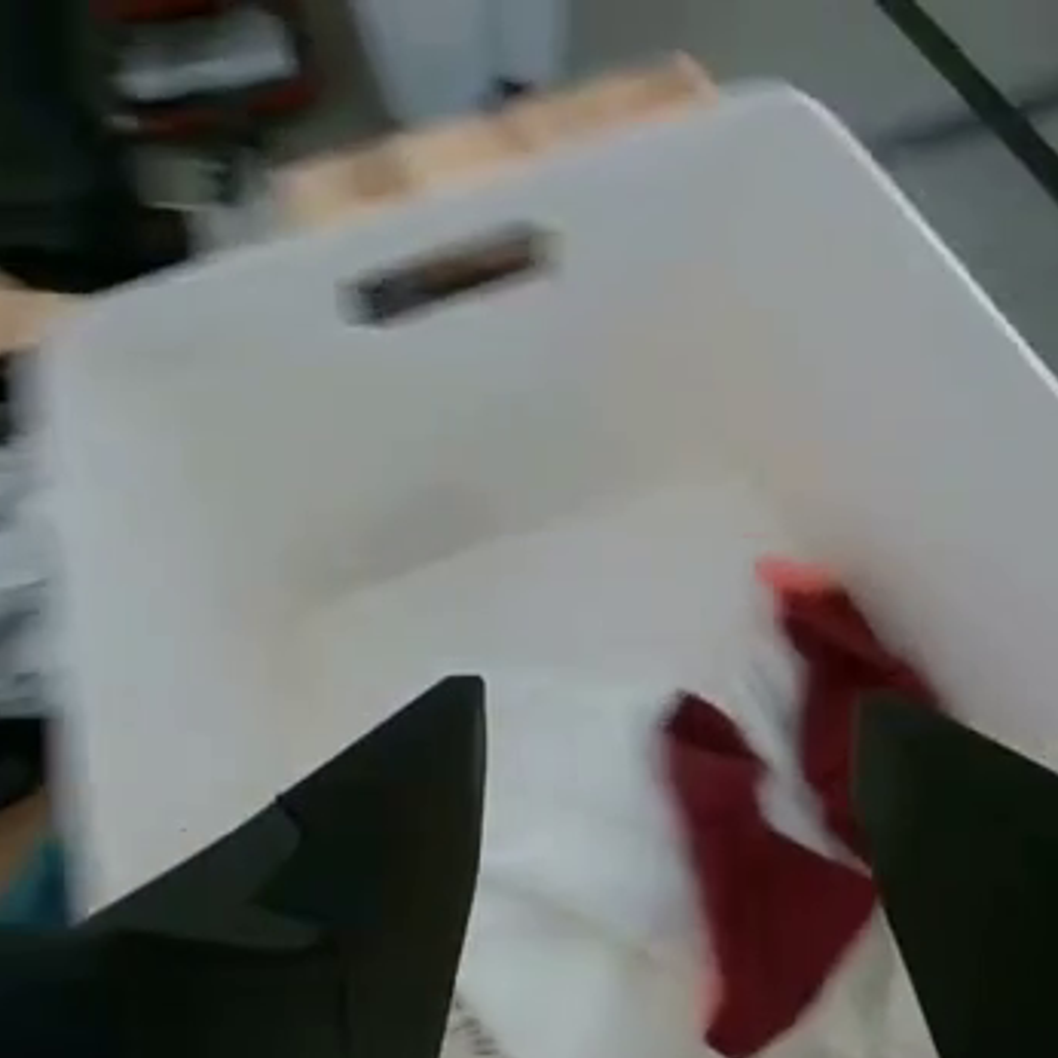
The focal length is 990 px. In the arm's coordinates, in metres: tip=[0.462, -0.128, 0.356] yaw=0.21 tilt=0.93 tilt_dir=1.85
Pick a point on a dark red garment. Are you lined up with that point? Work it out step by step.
Dark red garment: pixel (778, 842)
Spot straight below the gripper: (684, 1051)
Error right in the image ≈ 0.038 m
Error up in the image ≈ 0.067 m
Image right, in the arm's axes = (cos(yaw), sin(yaw)) = (cos(0.21), sin(0.21)) = (0.978, 0.208)
Image up, in the arm's axes = (-sin(yaw), cos(yaw)) = (-0.208, 0.978)
Move = error right * image right + error up * image up = 0.038 * (0.978, 0.208) + 0.067 * (-0.208, 0.978) = (0.023, 0.073) m
Goal = tip + move = (0.462, -0.128) + (0.023, 0.073) = (0.485, -0.055) m
Distance to move = sqrt(0.023^2 + 0.073^2) = 0.077 m
Lined up (within 0.02 m)? 0.077 >= 0.02, so no
